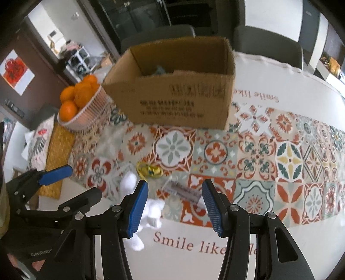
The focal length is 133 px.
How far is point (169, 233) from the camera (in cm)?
21.7
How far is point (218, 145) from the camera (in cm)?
26.4
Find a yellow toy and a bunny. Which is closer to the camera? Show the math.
Yellow toy: pixel (149, 170), depth ~ 25.1 cm
Bunny: pixel (150, 212), depth ~ 19.5 cm
Depths: 19.5 < 25.1
Closer: bunny
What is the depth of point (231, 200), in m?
0.217
